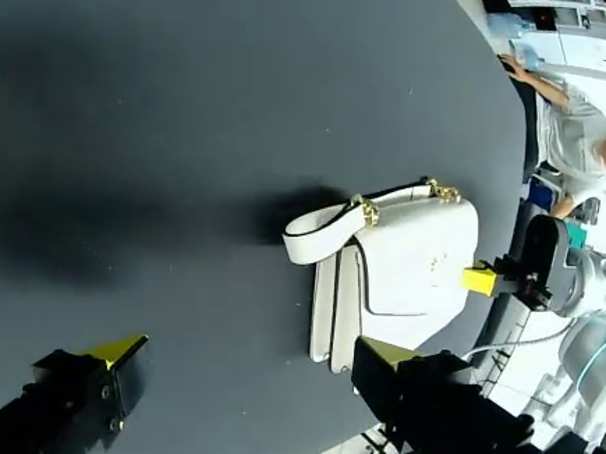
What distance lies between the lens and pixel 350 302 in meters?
0.202

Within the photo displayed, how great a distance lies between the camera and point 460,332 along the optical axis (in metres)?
0.545

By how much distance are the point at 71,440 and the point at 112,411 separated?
24 millimetres

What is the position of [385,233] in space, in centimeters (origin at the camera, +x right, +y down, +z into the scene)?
(5.8, 0.4, 20.1)

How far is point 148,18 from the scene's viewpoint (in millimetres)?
116

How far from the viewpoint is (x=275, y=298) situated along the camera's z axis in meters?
0.213

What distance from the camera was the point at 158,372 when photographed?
170mm

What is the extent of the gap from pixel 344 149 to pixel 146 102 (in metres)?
0.143

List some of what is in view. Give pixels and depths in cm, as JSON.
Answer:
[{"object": "bag", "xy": [400, 269], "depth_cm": 21.1}]

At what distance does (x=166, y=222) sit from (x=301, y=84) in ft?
0.411

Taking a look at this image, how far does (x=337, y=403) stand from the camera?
0.319m

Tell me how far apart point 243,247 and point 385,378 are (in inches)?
5.02

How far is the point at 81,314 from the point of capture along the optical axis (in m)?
0.132

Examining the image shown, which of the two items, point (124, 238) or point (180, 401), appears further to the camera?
point (180, 401)

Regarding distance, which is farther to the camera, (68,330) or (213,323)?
(213,323)

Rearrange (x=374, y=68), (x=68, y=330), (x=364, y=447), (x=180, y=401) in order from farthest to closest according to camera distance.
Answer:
1. (x=364, y=447)
2. (x=374, y=68)
3. (x=180, y=401)
4. (x=68, y=330)

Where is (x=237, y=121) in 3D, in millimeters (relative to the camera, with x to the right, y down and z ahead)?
(-37, -63, 164)

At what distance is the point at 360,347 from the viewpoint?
0.349 ft
